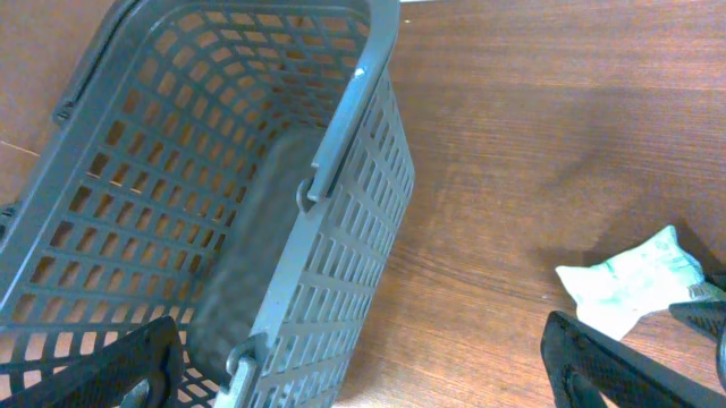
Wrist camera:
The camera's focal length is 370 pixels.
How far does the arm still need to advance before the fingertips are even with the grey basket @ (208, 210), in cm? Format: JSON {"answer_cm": 36.1}
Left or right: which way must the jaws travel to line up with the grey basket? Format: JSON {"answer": "left"}
